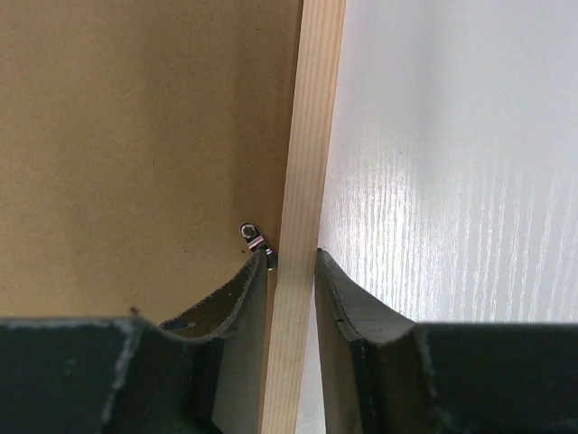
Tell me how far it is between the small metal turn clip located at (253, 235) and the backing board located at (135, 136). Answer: ~6.6cm.
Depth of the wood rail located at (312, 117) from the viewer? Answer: ~14.2cm.
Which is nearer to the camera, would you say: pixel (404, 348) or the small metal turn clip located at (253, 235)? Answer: Pixel (404, 348).
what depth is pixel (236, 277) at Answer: ~11.2cm.
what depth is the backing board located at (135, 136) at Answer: ~15.0cm.
